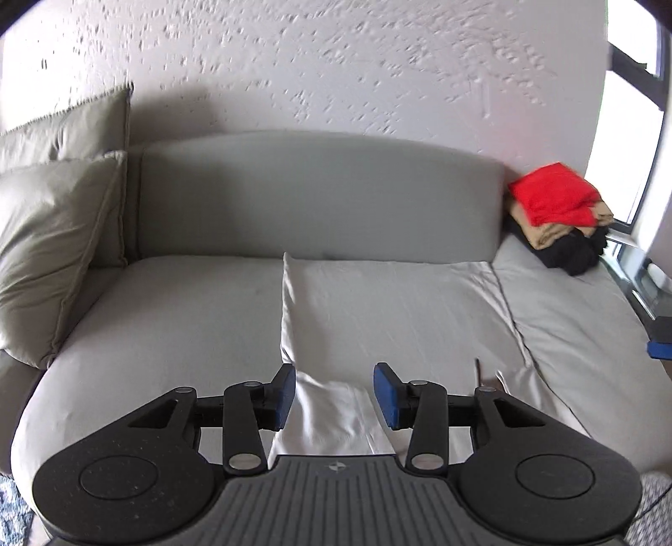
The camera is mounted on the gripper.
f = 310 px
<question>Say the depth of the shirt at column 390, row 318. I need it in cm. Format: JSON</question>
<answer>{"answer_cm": 44.4}</answer>
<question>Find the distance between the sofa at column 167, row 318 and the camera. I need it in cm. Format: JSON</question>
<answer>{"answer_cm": 41.9}</answer>
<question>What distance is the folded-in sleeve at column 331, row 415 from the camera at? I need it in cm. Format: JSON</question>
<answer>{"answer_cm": 30.9}</answer>
